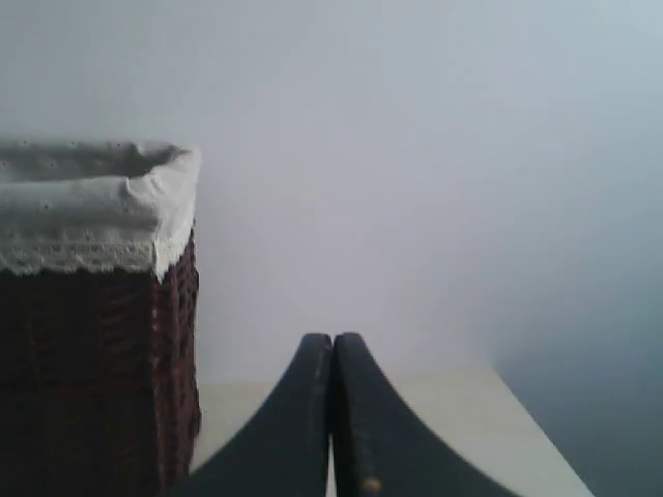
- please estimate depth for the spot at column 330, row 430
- Roughly 10.2 centimetres.
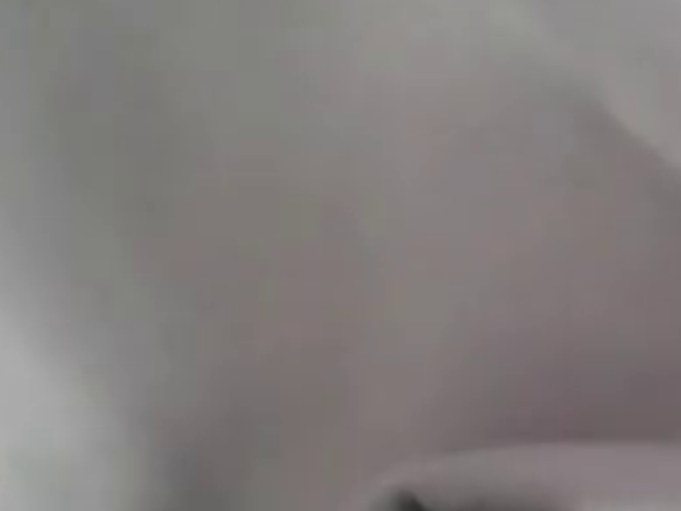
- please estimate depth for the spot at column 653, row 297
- Roughly 11.7 centimetres.
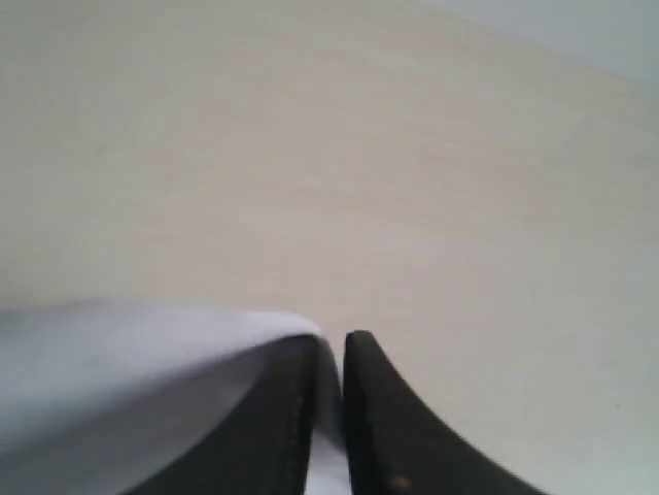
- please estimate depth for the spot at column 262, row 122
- Roughly 20.5 centimetres.
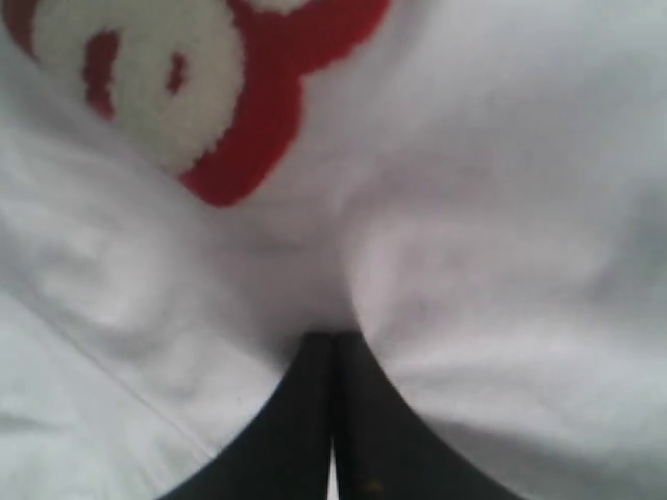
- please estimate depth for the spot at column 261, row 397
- Roughly 11.7 centimetres.
